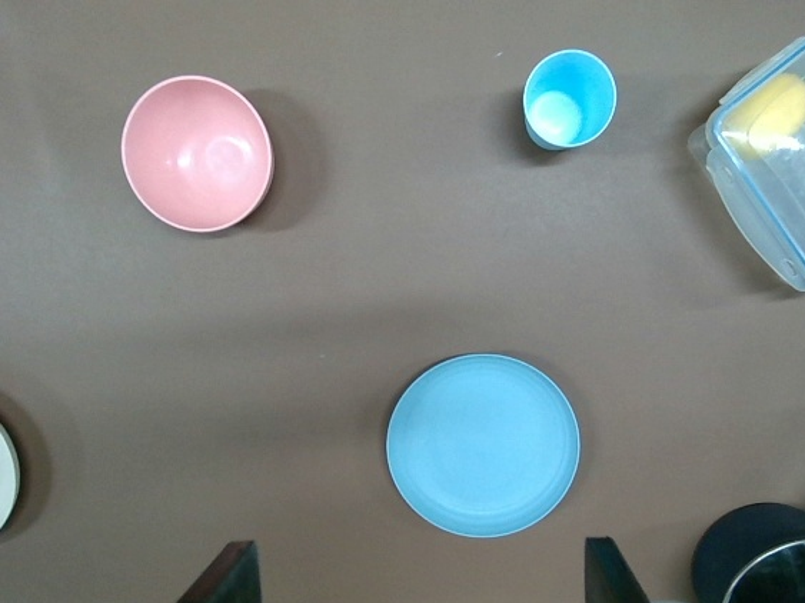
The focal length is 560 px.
To line up with the blue plate at column 484, row 429, the gripper must shift right.
The blue plate at column 484, row 429 has a depth from the camera of 59 centimeters.
